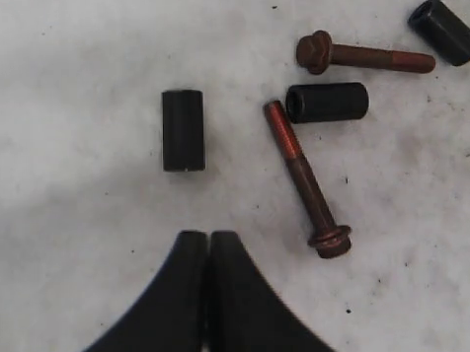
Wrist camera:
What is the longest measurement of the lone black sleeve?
About 0.034 metres
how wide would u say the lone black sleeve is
About 0.017 metres
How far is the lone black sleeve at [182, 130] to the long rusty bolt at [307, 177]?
About 0.063 metres
